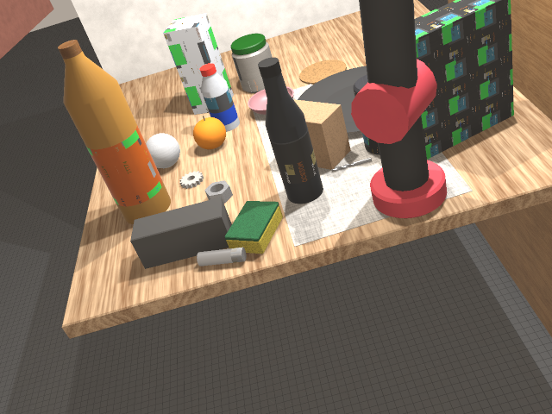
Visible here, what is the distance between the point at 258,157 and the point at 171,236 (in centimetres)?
27.8

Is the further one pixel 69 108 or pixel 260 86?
pixel 260 86

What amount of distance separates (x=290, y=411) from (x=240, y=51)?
918mm

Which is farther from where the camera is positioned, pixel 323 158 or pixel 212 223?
pixel 323 158

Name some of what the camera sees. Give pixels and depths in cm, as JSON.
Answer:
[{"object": "jar", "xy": [249, 59], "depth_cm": 127.1}, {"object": "nut", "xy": [219, 191], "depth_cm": 104.0}]

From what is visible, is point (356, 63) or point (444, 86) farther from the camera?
point (356, 63)

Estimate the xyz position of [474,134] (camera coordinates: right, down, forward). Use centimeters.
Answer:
(32.3, -11.7, 98.2)

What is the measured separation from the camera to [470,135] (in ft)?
3.212

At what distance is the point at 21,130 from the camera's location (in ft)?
11.650

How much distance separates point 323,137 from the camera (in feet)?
3.190

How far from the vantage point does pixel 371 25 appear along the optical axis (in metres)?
0.718

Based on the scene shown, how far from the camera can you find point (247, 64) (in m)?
1.277

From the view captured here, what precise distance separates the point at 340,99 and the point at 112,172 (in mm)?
474

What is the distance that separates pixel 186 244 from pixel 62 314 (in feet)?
4.586

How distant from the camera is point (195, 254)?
3.018 ft

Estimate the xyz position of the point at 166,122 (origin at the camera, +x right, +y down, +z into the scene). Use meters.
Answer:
(-0.239, -0.184, 1.320)

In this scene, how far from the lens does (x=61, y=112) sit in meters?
3.615

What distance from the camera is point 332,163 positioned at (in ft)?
3.295
